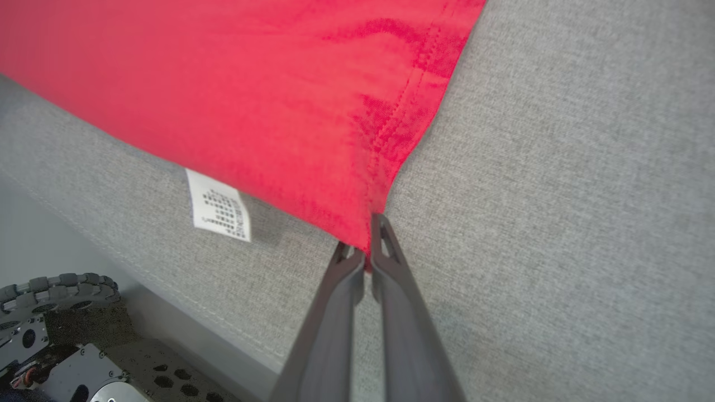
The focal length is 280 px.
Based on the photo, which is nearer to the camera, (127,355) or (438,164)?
(438,164)

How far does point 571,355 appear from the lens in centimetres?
10.1

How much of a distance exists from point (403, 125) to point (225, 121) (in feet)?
0.289

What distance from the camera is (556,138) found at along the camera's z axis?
11.3 cm

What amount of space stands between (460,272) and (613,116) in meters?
0.092

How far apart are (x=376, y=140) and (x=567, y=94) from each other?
8.5cm

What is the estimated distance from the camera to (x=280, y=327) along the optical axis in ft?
0.429

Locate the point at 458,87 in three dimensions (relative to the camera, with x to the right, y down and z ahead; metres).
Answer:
(0.046, -0.051, 0.124)

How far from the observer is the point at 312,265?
0.126 meters

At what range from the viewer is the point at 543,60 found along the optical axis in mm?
121

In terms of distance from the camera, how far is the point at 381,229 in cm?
9.3

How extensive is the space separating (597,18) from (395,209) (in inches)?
5.18

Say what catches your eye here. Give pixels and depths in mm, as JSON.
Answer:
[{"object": "white care label", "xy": [219, 208], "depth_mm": 108}]

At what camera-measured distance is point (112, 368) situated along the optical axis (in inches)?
12.84

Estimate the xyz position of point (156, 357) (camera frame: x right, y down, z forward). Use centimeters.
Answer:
(-28.5, 22.3, 37.8)

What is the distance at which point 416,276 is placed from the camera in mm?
116
